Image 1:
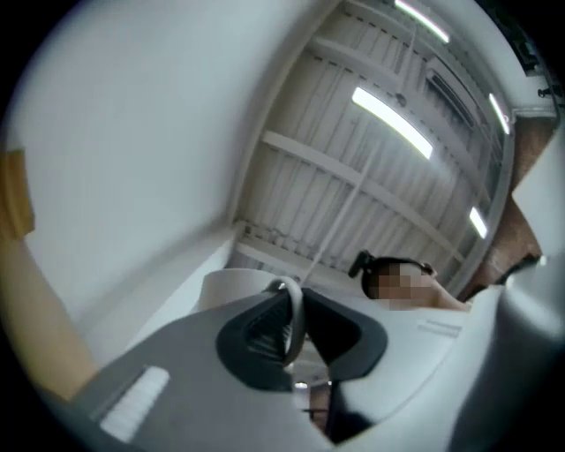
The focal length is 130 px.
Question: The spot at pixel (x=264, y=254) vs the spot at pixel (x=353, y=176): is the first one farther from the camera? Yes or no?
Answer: yes

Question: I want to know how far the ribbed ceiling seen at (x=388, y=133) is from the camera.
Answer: I'd say 4.8ft.

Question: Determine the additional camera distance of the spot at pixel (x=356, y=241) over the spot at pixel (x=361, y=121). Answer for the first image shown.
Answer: About 2.1ft further away.

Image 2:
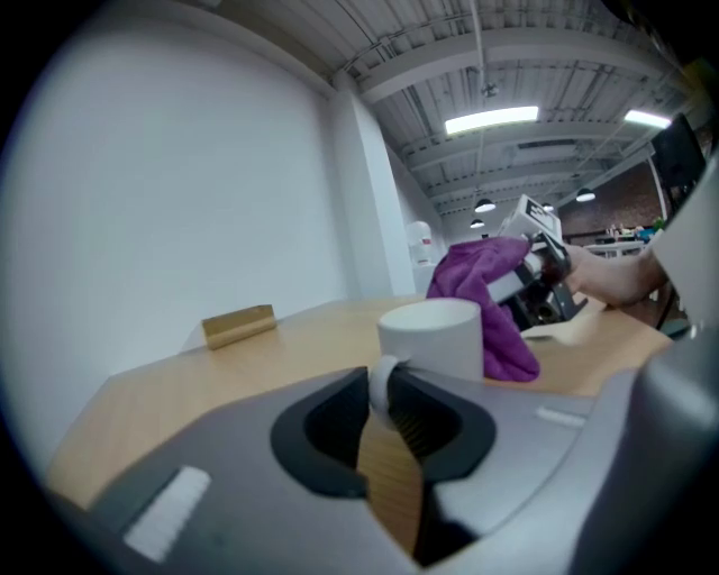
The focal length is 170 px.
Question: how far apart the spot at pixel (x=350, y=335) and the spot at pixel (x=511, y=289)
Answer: That's roughly 1.0ft.

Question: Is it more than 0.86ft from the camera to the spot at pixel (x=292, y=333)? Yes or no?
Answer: yes

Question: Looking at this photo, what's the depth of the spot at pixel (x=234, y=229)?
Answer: I'd estimate 1.7ft.

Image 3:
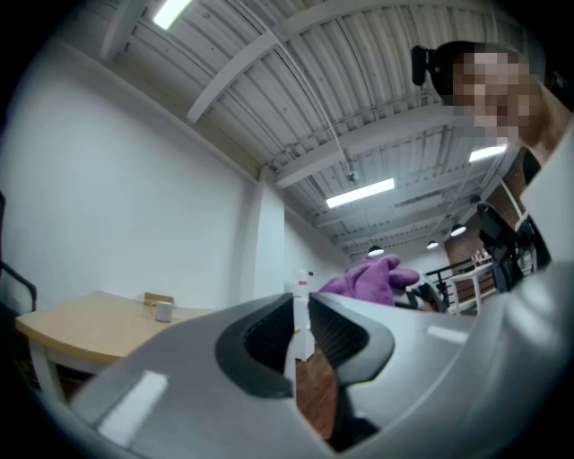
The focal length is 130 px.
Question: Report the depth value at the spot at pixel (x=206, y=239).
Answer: 4.1ft or so.

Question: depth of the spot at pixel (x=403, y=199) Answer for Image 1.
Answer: Around 5.8ft.

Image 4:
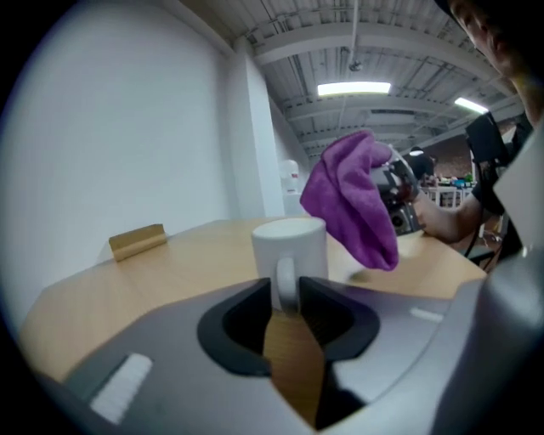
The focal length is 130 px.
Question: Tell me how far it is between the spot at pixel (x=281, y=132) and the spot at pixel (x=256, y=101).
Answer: I'd say 5.5ft.

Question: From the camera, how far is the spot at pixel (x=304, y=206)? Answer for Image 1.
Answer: Roughly 6.5ft from the viewpoint.

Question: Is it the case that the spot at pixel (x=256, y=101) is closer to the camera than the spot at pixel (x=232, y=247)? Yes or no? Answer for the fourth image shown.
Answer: no

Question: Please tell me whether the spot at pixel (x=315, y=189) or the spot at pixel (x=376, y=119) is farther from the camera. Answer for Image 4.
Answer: The spot at pixel (x=376, y=119) lies farther out.

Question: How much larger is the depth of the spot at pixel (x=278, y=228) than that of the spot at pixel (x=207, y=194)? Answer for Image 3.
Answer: 2.0ft farther.

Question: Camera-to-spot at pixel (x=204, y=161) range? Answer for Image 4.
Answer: The camera is 2.5ft from the spot at pixel (x=204, y=161).

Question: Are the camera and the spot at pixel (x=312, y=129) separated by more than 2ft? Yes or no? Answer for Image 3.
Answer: yes

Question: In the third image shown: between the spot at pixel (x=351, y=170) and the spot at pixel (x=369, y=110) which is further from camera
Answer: The spot at pixel (x=351, y=170), it's more distant.

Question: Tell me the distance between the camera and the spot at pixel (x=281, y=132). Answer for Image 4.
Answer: About 8.1ft.

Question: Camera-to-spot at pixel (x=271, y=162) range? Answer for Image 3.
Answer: The camera is 7.0ft from the spot at pixel (x=271, y=162).

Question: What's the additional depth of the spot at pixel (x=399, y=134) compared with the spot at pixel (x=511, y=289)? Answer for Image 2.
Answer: Close to 6.4ft.

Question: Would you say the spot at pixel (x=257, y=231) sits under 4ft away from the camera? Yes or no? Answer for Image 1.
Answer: no

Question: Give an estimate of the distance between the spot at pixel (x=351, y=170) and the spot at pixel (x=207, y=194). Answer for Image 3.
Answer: approx 7.8ft

